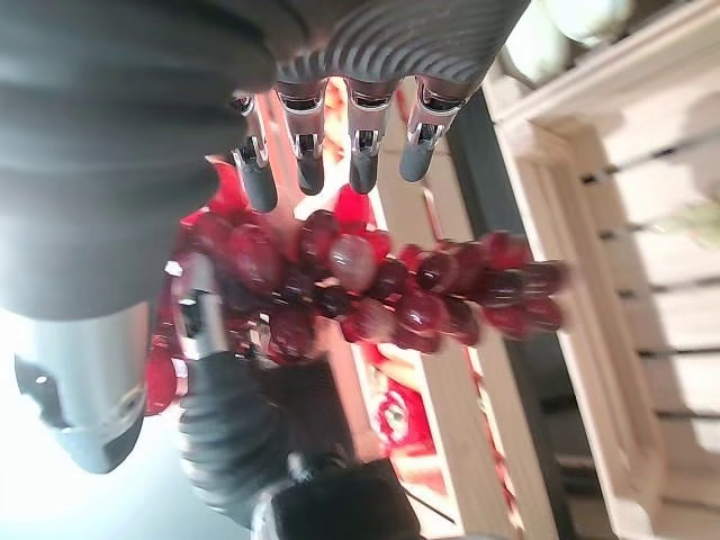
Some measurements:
- distance camera the point at (590,280)
Options: 12.3 inches | 18.2 inches | 27.0 inches | 8.4 inches
- 18.2 inches
- What is the distance between the point at (235,134) and the point at (368,57), measured point to point?
Options: 2.3 inches | 1.3 inches
- 1.3 inches
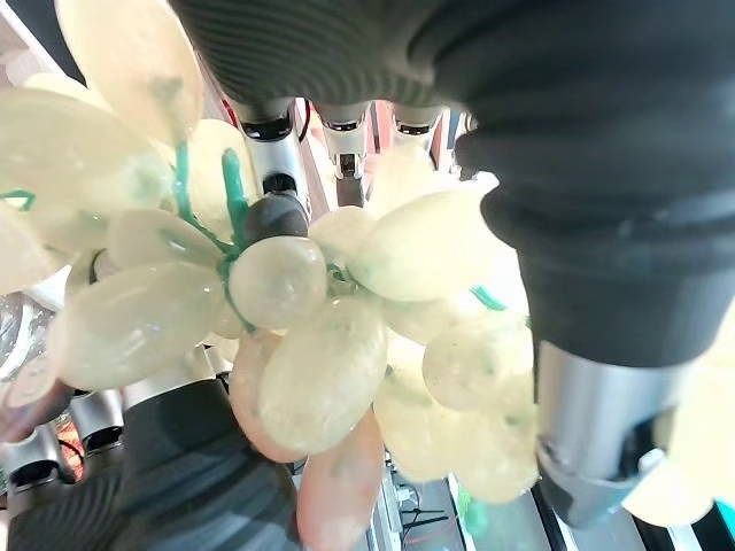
- distance camera the point at (518,155)
Options: 3.6 inches | 2.2 inches
- 2.2 inches
- What is the distance between the point at (693,285) and the point at (657,366), measured point to point?
Options: 1.4 inches | 0.7 inches
- 0.7 inches
